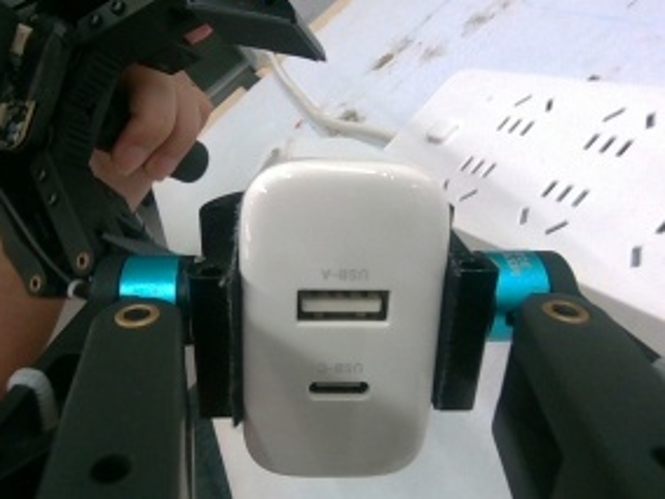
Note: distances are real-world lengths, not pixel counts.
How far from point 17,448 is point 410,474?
6.42 inches

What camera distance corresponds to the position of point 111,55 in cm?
17.0

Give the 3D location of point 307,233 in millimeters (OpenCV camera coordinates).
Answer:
(-4, -3, 86)

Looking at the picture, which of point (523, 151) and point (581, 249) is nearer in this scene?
point (581, 249)

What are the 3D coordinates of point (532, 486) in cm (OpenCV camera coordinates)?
(2.8, 3.3, 7.3)

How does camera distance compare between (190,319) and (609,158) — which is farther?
(609,158)

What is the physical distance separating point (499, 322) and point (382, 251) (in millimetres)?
26

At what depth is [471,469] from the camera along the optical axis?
184 mm

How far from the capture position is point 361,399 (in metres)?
0.09

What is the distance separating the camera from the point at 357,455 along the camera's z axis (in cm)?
9.6

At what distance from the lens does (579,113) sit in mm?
219

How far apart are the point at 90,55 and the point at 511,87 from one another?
0.19m

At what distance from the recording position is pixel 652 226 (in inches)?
6.85

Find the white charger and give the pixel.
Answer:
(343,331)

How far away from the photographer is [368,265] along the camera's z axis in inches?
3.44

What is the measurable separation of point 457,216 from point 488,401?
75 mm

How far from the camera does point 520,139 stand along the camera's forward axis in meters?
0.23

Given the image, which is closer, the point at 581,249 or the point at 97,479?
the point at 97,479
